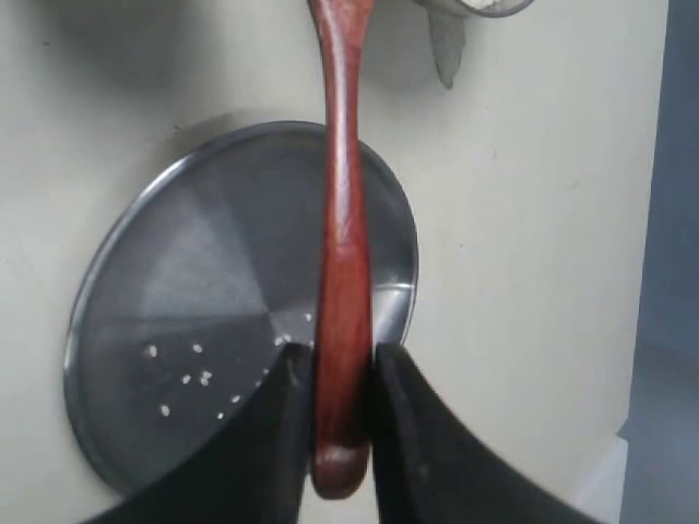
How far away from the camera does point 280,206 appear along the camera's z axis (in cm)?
26.6

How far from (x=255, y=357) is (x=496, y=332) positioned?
247mm

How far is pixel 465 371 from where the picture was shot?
437mm

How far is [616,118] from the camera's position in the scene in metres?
0.513

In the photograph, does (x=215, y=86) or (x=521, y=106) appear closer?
(x=215, y=86)

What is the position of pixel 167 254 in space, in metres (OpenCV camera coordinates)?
(-0.078, 0.006, 0.233)

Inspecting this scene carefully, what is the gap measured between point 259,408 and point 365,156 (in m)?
0.207

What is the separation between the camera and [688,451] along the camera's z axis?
1014 millimetres

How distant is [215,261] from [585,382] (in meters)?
0.531

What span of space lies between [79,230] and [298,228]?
0.104m

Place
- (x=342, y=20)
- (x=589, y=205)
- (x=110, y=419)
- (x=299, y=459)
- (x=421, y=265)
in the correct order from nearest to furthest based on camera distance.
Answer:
(x=299, y=459), (x=342, y=20), (x=110, y=419), (x=421, y=265), (x=589, y=205)

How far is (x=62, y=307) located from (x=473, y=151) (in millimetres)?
268

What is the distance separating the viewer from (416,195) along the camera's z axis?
342 mm

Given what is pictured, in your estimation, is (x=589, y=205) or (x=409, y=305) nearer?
(x=409, y=305)

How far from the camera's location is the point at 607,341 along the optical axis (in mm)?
645

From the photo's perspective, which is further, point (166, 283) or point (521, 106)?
point (521, 106)

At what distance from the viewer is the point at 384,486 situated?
3.82 inches

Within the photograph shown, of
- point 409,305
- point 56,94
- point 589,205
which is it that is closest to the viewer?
point 56,94

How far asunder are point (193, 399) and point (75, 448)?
53 mm

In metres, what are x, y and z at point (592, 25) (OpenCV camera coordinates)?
(0.198, -0.174, 0.440)

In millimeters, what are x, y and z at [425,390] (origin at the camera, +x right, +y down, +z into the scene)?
(14, 26, 95)

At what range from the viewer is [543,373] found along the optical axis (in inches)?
21.36

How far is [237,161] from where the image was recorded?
0.783ft
